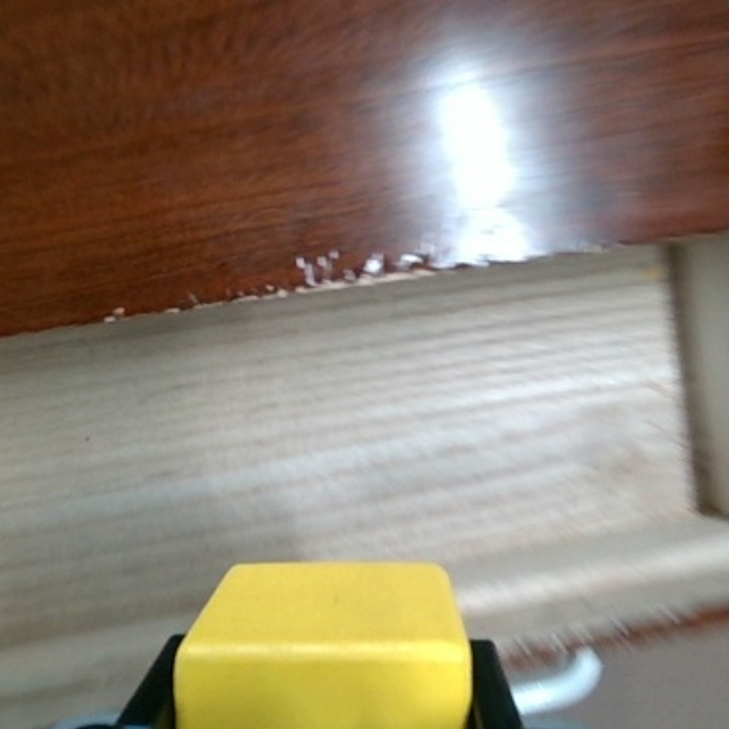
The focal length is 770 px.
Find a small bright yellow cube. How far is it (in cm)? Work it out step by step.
Position in the image: (324, 674)
Edge pixels: (177, 719), (465, 719)
Size in pixels = 465 - 177 = 288 px
Physical size: about 4.8 cm
Distance = focal length * physical size / size in pixels = 770 * 4.8 / 288 = 12.8 cm
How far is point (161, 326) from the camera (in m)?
0.304
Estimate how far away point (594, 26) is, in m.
0.227
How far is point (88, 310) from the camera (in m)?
0.218
